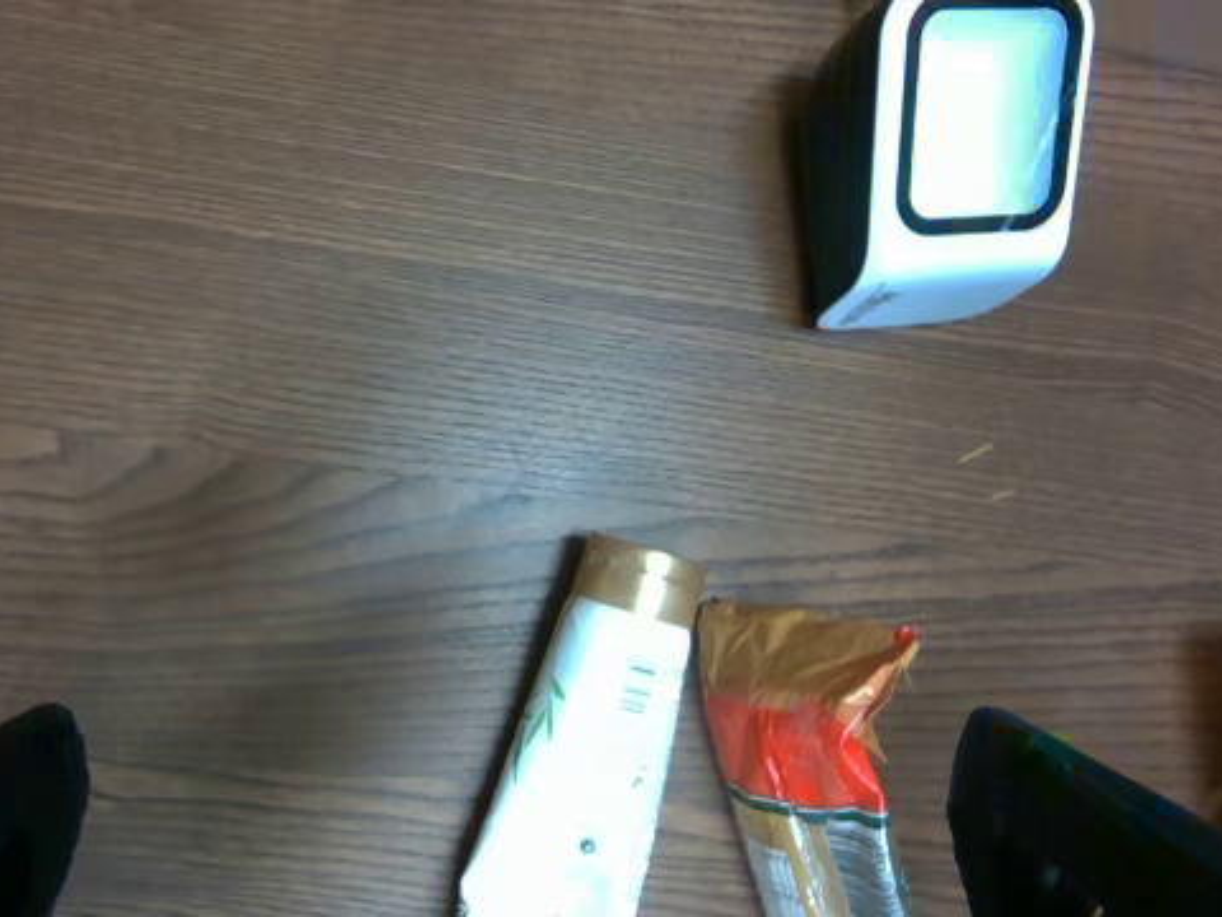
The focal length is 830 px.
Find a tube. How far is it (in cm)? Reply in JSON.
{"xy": [558, 864], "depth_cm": 29.9}
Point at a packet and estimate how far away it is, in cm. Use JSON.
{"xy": [800, 666], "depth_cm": 32.3}
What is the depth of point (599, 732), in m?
0.302
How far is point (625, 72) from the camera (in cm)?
37.1
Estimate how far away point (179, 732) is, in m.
0.319
